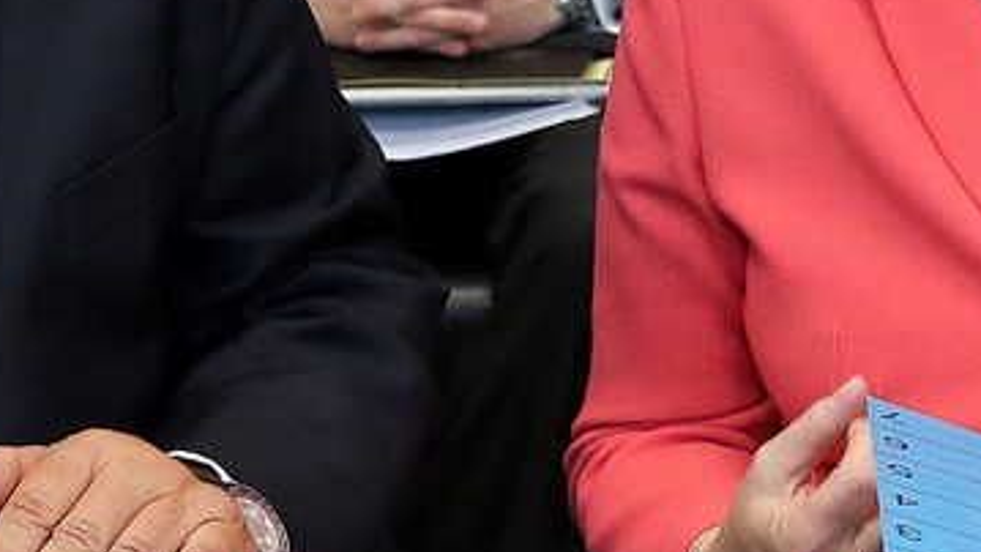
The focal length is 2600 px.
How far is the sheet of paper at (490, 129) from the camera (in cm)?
271.3
